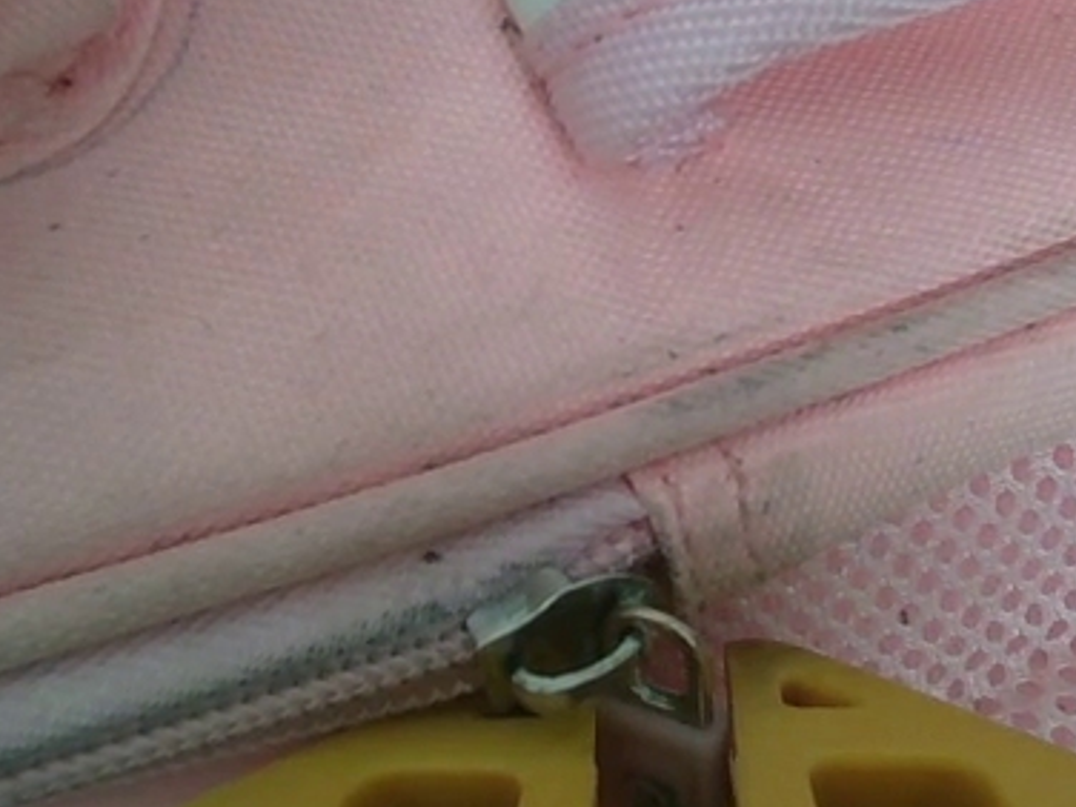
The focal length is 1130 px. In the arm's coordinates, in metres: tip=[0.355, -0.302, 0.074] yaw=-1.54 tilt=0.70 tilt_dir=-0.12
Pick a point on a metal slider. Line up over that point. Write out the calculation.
Metal slider: pixel (582, 645)
Where the gripper would land: (677, 708)
Gap right in the picture ≈ -0.009 m
Gap up in the picture ≈ 0.006 m
Picture right, in the arm's axes = (cos(yaw), sin(yaw)) = (cos(-1.54), sin(-1.54)) = (0.031, -1.000)
Picture up, in the arm's axes = (-sin(yaw), cos(yaw)) = (1.000, 0.031)
Move = gap right × picture right + gap up × picture up = -0.009 × (0.031, -1.000) + 0.006 × (1.000, 0.031) = (0.006, 0.009) m
Goal = tip + move = (0.355, -0.302) + (0.006, 0.009) = (0.361, -0.293) m
Length of the move = √(0.006² + 0.009²) = 0.011 m
Lined up before moving (within 0.02 m)? 0.011 < 0.02, so yes
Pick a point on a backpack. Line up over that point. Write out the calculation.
Backpack: pixel (324, 264)
Where the gripper would land: (677, 708)
Gap right in the picture ≈ -0.027 m
Gap up in the picture ≈ 0.031 m
Picture right, in the arm's axes = (cos(yaw), sin(yaw)) = (cos(-1.54), sin(-1.54)) = (0.031, -1.000)
Picture up, in the arm's axes = (-sin(yaw), cos(yaw)) = (1.000, 0.031)
Move = gap right × picture right + gap up × picture up = -0.027 × (0.031, -1.000) + 0.031 × (1.000, 0.031) = (0.030, 0.028) m
Goal = tip + move = (0.355, -0.302) + (0.030, 0.028) = (0.385, -0.274) m
Length of the move = √(0.030² + 0.028²) = 0.041 m
Lined up before moving (within 0.02 m)? 0.041 ≥ 0.02, so no
